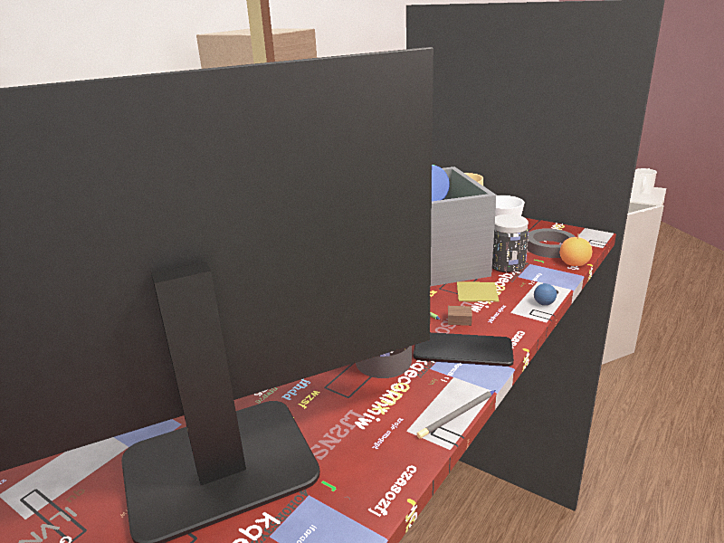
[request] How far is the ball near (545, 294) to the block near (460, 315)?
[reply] 162 mm
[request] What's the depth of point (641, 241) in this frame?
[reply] 2158 mm
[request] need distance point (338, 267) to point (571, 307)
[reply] 978 mm
